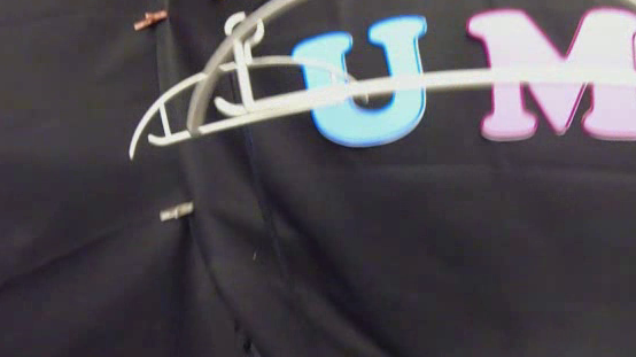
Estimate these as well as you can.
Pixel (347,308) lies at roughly 0.976m from the camera.
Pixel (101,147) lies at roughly 0.944m from the camera.
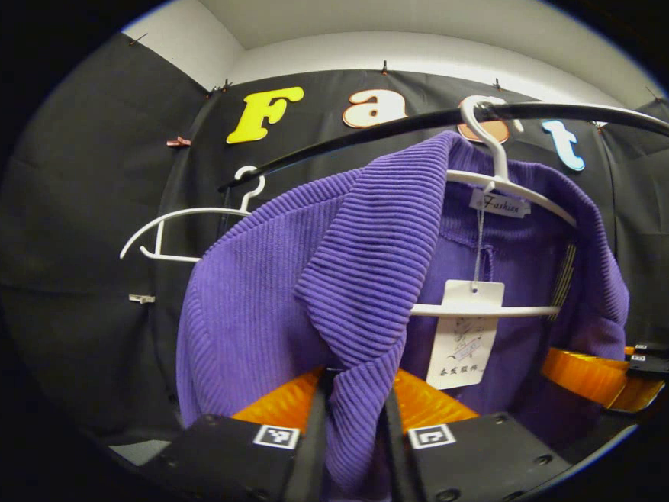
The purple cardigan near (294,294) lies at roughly 0.112m from the camera.
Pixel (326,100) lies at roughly 0.764m from the camera.
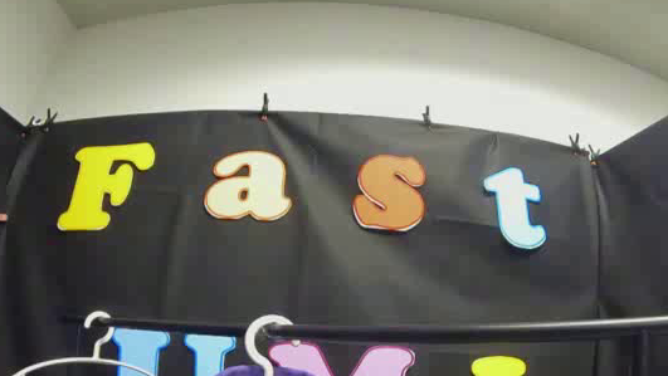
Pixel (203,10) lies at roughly 1.997m from the camera.
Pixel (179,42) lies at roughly 1.824m from the camera.
